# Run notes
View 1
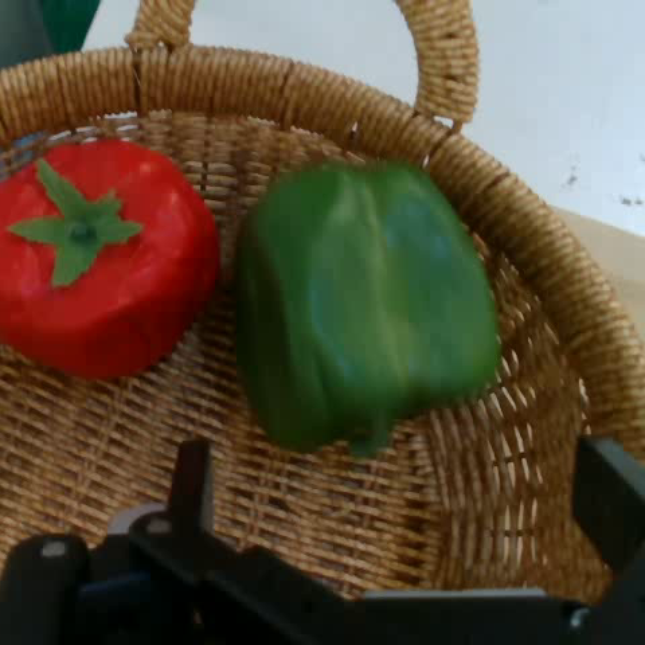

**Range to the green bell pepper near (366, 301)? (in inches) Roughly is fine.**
About 8 in from the camera.

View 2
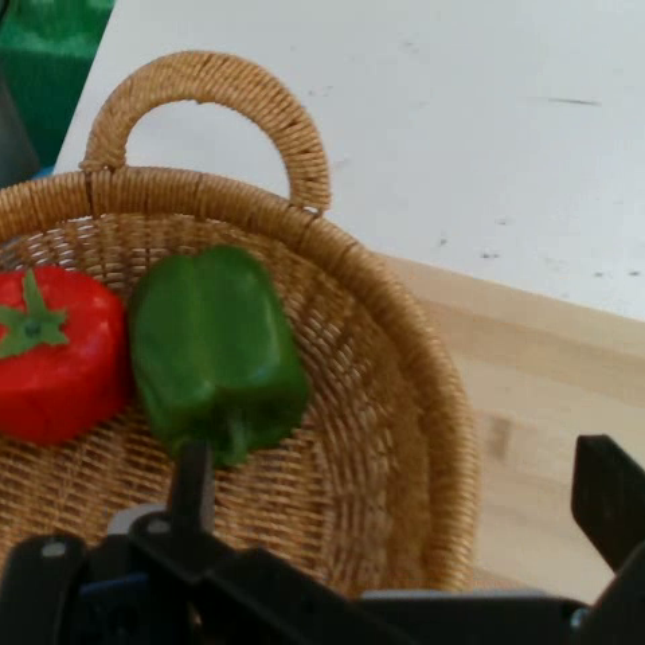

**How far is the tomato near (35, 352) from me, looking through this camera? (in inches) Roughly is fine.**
I'd say 13 in.

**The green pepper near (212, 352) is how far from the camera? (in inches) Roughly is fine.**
I'd estimate 12 in.

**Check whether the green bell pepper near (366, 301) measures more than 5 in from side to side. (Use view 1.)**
no

